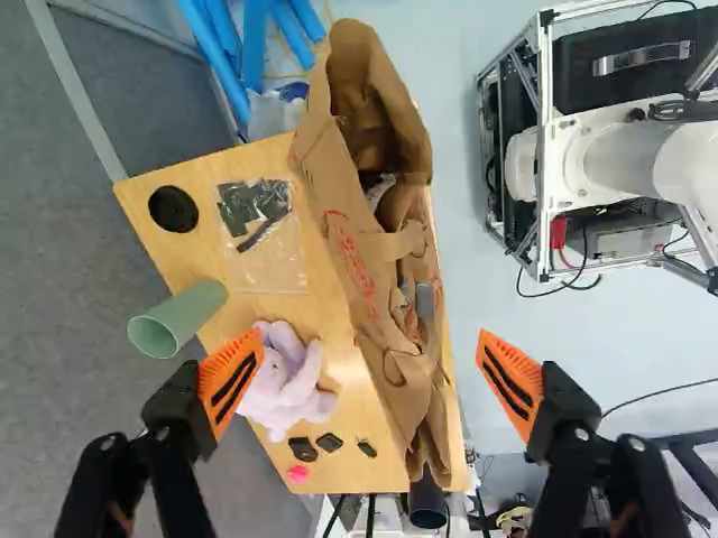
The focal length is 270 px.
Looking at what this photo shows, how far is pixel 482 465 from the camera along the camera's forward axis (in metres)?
1.87

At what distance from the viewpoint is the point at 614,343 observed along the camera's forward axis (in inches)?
52.60

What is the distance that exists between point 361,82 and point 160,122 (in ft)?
2.68

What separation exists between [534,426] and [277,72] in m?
1.30

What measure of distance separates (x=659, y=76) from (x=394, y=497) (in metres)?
1.59

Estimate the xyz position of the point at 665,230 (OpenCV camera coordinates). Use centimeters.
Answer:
(74.8, -12.3, 64.9)

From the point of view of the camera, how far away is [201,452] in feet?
0.38

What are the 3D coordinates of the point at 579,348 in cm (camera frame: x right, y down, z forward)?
(109.2, 35.8, 137.2)

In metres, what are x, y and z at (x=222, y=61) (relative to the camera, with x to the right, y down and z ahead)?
(-0.483, -0.721, 0.863)

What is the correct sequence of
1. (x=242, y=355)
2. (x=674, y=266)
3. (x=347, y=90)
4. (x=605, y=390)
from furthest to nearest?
(x=605, y=390)
(x=674, y=266)
(x=347, y=90)
(x=242, y=355)

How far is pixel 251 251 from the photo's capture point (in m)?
0.55

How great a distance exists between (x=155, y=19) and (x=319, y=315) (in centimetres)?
102.5

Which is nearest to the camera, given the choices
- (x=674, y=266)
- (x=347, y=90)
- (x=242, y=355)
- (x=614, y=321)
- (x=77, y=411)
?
(x=242, y=355)

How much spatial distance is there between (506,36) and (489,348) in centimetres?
121.9

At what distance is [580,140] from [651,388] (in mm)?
1700

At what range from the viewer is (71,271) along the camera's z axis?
18.01 inches

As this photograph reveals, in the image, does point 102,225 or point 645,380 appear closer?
point 102,225

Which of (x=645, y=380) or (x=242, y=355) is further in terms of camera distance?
(x=645, y=380)

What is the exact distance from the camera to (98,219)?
1.697 feet

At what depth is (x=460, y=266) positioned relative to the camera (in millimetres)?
1260

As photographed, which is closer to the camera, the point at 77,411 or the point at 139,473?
the point at 139,473

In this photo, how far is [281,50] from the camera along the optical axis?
0.97m

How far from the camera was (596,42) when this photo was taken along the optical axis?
1.662 ft
